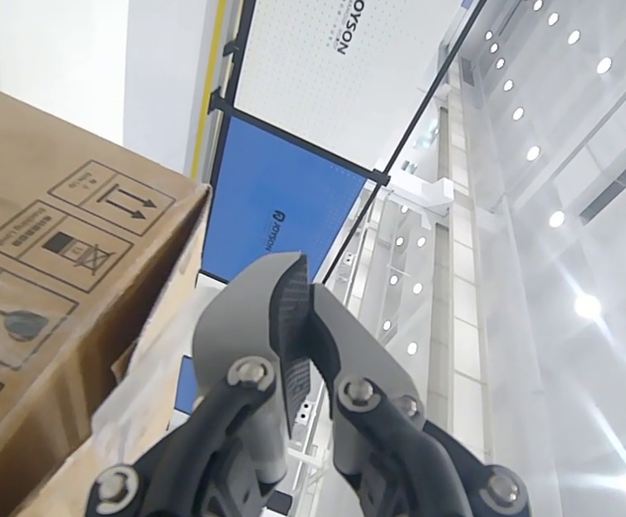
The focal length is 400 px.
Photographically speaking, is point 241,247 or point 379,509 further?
point 241,247

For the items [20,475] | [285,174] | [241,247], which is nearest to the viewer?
[20,475]

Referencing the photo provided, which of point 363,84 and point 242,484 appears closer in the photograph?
point 242,484

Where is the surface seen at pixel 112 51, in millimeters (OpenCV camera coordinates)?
(-175, -181, 349)

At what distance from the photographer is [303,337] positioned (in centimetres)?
12.1

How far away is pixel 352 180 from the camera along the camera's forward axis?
100.31 inches

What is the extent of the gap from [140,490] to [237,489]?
20mm

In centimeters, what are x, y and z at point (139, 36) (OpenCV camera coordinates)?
(-64.4, -82.2, 148.9)

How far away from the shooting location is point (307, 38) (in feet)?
6.872

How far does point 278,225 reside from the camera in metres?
2.897

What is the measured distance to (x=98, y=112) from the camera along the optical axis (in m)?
0.365

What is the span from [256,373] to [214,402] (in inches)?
0.43

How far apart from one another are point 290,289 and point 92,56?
1.070ft

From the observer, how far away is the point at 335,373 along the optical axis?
101mm

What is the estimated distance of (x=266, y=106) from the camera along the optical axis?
2.368m

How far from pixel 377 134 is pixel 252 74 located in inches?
30.51

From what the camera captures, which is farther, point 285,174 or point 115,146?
point 285,174

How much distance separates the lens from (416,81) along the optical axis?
2.110 metres

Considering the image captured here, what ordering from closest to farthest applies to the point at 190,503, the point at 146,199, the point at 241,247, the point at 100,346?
the point at 190,503 → the point at 100,346 → the point at 146,199 → the point at 241,247

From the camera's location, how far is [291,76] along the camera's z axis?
2230mm

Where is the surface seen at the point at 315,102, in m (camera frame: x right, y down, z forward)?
(0.012, -0.877, 2.293)

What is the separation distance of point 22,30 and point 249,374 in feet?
0.968

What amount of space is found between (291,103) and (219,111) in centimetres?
50.5
